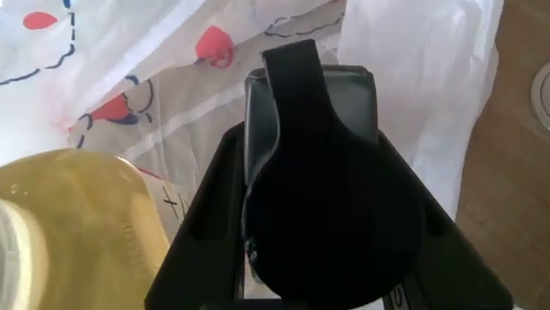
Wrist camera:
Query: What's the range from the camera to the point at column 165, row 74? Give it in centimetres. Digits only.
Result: 22.6
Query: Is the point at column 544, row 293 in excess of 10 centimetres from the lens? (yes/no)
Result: Yes
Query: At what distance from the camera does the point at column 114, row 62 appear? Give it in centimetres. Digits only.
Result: 15.8
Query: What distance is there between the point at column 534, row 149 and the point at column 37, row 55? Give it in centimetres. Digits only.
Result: 26.1
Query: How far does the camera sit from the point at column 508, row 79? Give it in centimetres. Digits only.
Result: 21.9
